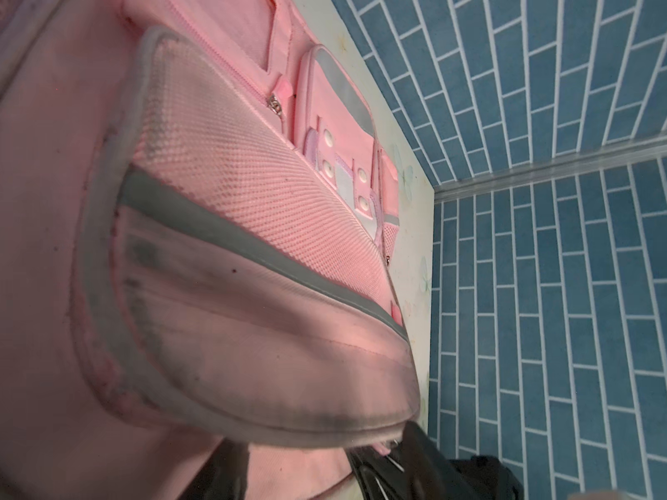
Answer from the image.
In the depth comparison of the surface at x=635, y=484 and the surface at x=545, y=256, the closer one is the surface at x=635, y=484.
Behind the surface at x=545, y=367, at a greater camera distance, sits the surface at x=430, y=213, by 15.2 cm.
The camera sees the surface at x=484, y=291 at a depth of 69.3 cm.
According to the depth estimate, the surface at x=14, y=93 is 9.4 cm from the camera.
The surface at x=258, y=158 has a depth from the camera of 12.2 cm.
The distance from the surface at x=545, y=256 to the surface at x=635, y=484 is 39.9 cm.
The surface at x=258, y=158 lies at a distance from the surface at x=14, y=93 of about 8.1 cm.
